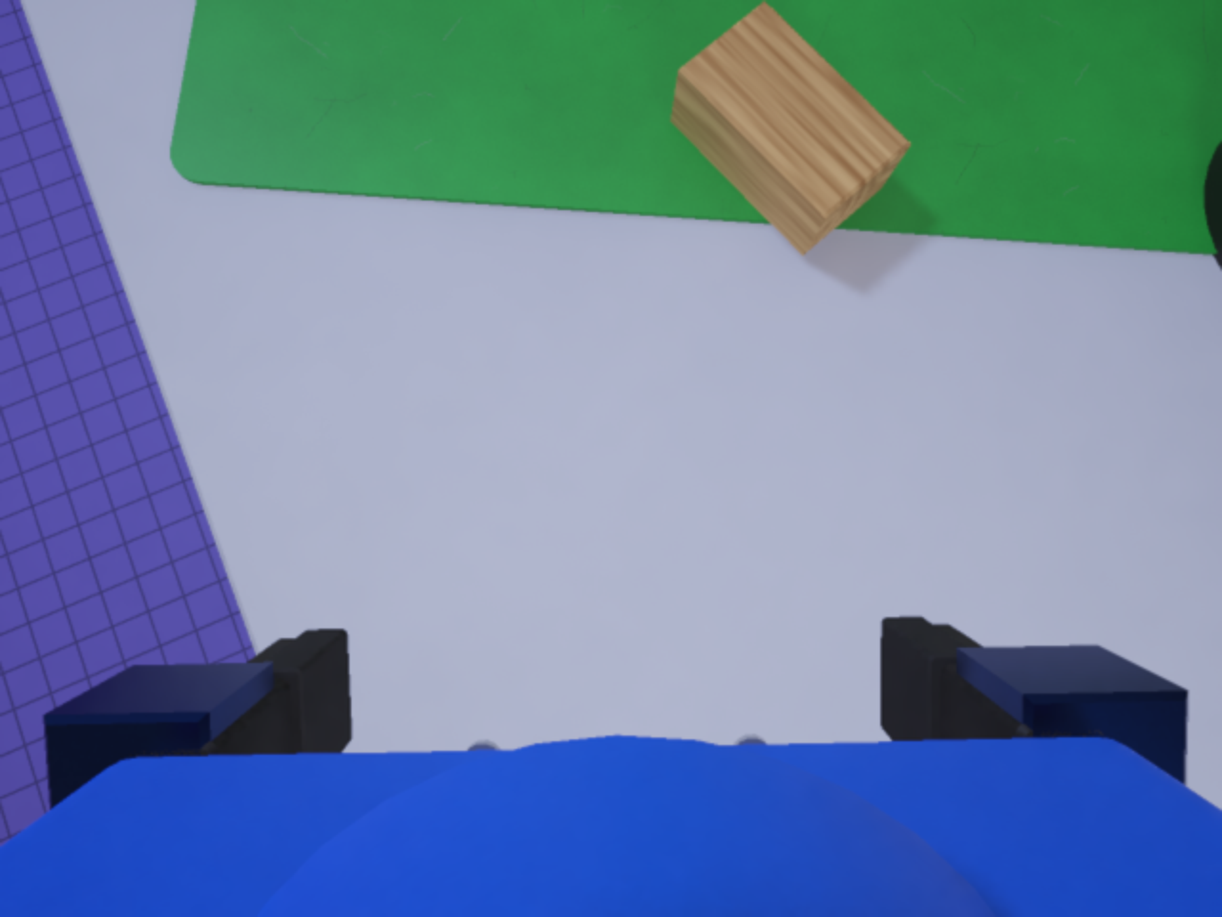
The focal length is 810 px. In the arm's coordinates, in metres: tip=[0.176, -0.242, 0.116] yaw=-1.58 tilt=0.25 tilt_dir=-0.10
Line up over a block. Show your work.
Block: pixel (785, 127)
Going straight down, the gripper lands at: (607, 651)
Offset right in the picture ≈ 0.059 m
Offset up in the picture ≈ 0.158 m
Picture right, in the arm's axes = (cos(yaw), sin(yaw)) = (cos(-1.58), sin(-1.58)) = (-0.009, -1.000)
Picture up, in the arm's axes = (-sin(yaw), cos(yaw)) = (1.000, -0.009)
Move = offset right × picture right + offset up × picture up = 0.059 × (-0.009, -1.000) + 0.158 × (1.000, -0.009) = (0.157, -0.060) m
New position = tip + move = (0.176, -0.242) + (0.157, -0.060) = (0.333, -0.302) m
Distance to move = √(0.157² + (-0.060)²) = 0.168 m
Already lined up (within 0.02 m)? 0.168 ≥ 0.02, so no
